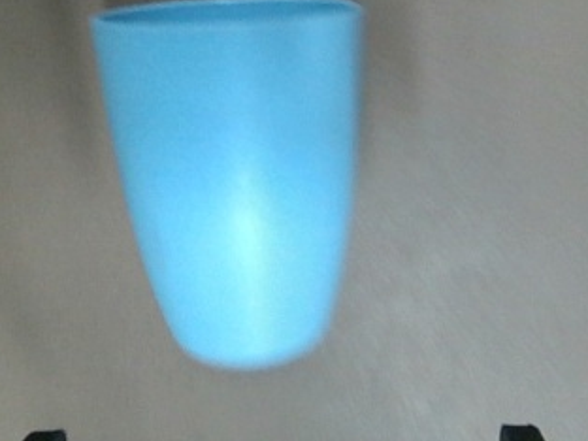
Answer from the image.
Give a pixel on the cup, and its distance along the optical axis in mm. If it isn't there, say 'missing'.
(232, 183), 187 mm

